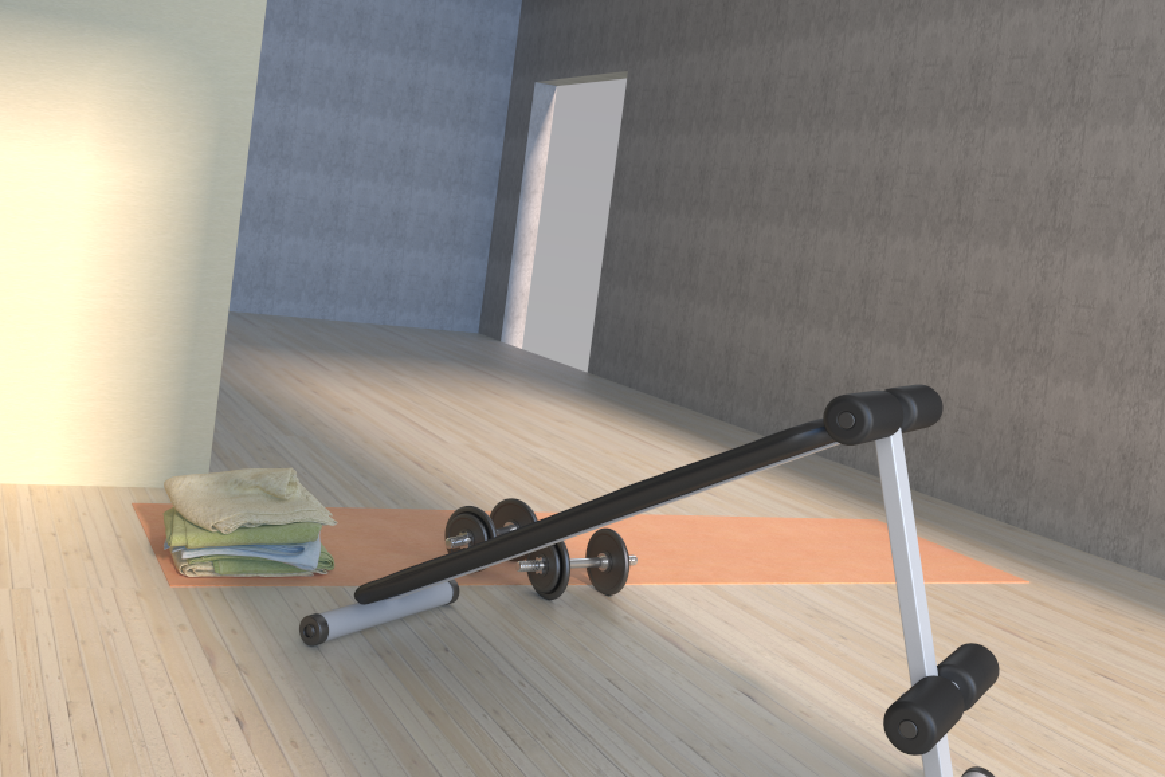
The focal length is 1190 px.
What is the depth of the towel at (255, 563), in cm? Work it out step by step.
Edges: (178, 569), (334, 560)
Actual size ≈ 40.4 cm
Apparent size = √((334 - 178)² + (569 - 560)²) = 156 px
Distance from the camera = focal length · actual size / apparent size = 1190 · 40.4 / 156 = 308.2 cm
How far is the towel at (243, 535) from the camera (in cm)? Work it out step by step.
Edges: (164, 524), (317, 539)
Actual size ≈ 39.4 cm
Apparent size = √((317 - 164)² + (539 - 524)²) = 154 px
Distance from the camera = focal length · actual size / apparent size = 1190 · 39.4 / 154 = 304.5 cm
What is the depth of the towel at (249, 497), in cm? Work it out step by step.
Edges: (165, 482), (334, 523)
Actual size ≈ 44.8 cm
Apparent size = √((334 - 165)² + (523 - 482)²) = 174 px
Distance from the camera = focal length · actual size / apparent size = 1190 · 44.8 / 174 = 306.4 cm
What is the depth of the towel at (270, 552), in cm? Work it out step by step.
Edges: (179, 562), (320, 551)
Actual size ≈ 36.5 cm
Apparent size = √((320 - 179)² + (562 - 551)²) = 141 px
Distance from the camera = focal length · actual size / apparent size = 1190 · 36.5 / 141 = 308.0 cm
